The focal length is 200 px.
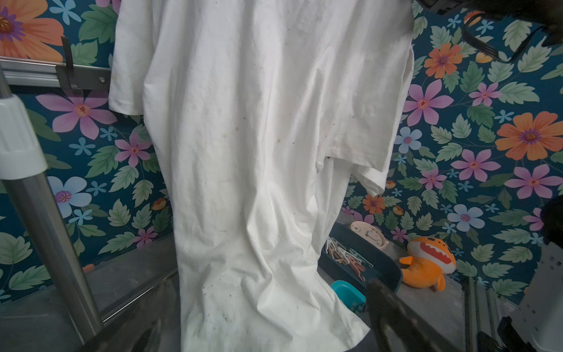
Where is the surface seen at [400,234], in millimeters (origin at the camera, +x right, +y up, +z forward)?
(470, -218, 805)

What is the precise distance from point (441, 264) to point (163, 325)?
2.537ft

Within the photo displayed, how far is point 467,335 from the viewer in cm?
53.3

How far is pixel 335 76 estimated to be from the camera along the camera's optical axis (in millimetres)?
308

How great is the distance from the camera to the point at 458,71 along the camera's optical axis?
0.615m

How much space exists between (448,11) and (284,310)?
1.435ft

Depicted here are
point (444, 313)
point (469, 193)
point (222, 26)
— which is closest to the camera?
point (222, 26)

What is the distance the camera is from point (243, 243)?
13.08 inches

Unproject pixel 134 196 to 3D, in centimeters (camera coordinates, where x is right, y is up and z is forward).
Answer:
(-36.1, -4.7, 46.6)

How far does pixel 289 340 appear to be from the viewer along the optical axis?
277 millimetres

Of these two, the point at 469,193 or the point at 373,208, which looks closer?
the point at 469,193

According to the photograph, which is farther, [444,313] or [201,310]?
[444,313]

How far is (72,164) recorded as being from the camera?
1.178 ft

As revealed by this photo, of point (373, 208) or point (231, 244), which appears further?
point (373, 208)

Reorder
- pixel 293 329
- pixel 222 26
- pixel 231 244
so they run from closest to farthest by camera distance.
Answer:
pixel 222 26 < pixel 293 329 < pixel 231 244

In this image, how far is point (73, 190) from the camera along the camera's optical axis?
14.69 inches

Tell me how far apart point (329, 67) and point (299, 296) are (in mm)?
338

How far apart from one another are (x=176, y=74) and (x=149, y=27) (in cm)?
7.8

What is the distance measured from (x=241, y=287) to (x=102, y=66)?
1.409 ft

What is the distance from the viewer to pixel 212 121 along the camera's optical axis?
0.281 meters

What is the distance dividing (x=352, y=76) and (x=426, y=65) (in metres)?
0.527

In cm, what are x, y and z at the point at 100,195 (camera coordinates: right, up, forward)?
(-39.7, -4.0, 41.3)

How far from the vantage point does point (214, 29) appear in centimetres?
25.2
